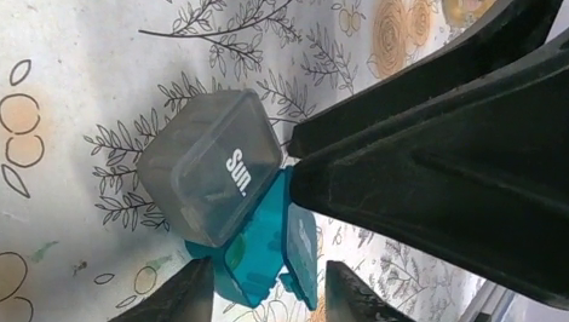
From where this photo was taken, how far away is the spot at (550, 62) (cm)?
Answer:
roughly 12.4 centimetres
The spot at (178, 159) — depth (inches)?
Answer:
roughly 5.1 inches
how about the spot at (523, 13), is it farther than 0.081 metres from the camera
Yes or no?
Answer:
yes
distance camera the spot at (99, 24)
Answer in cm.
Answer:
roughly 13.0 centimetres
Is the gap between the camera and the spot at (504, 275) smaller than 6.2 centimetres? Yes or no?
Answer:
no
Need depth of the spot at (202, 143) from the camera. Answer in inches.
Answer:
roughly 5.2 inches
